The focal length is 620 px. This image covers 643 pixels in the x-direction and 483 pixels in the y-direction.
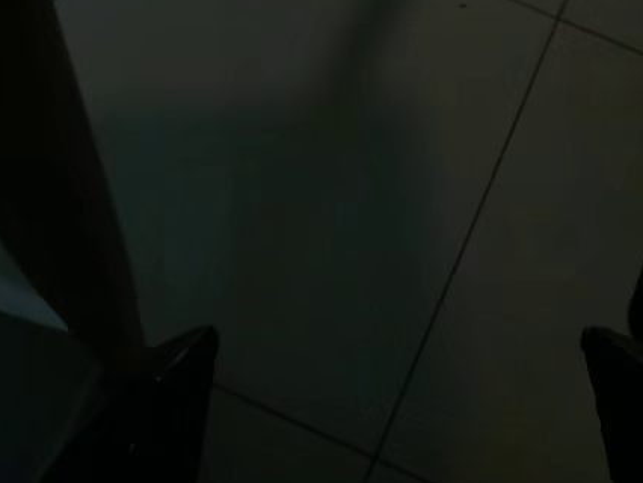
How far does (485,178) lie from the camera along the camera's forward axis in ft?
2.377

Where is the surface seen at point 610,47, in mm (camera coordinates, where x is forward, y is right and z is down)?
(772, 367, -246)

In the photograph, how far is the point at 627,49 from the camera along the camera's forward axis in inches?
30.41

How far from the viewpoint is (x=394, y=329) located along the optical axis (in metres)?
0.667

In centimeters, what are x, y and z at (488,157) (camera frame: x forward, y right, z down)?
(73.3, 19.9, -10.0)

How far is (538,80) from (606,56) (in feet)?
0.318

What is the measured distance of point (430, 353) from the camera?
0.663m

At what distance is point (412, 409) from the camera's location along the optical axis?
2.119 feet

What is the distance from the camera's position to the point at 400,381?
25.62 inches

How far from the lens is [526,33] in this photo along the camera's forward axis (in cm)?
77.7

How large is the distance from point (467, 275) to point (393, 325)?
103 millimetres

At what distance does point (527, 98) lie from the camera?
755 mm

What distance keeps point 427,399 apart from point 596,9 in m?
0.540

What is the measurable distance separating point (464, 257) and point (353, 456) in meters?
0.251

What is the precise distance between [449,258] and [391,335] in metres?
0.111

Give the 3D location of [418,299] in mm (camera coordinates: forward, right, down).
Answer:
(678, 108, 65)

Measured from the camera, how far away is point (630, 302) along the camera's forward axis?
2.220ft

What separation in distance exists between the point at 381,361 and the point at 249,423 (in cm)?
15.2
